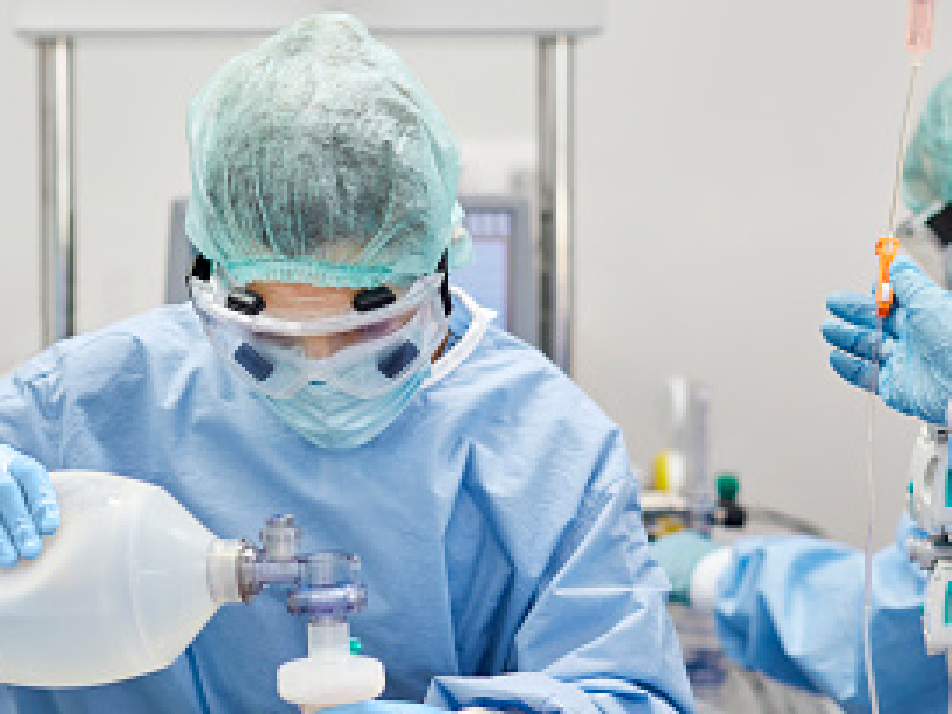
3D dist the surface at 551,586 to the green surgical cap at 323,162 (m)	0.4
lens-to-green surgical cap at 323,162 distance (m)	1.9
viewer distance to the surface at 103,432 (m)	2.1
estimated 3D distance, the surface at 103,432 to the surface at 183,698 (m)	0.2
